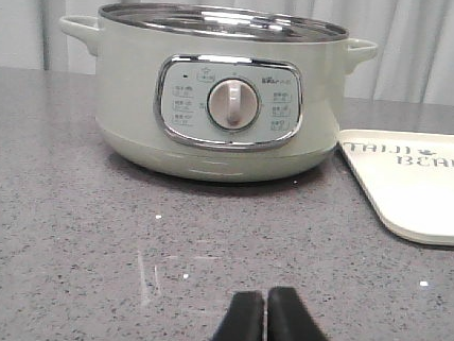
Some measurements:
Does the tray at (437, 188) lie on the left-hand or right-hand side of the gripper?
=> Right, I think.
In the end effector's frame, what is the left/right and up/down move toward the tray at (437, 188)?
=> The gripper should go 0.176 m right and 0.111 m down.
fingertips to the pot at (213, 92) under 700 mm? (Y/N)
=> Y.
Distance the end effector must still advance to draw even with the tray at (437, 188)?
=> Approx. 0.368 m.
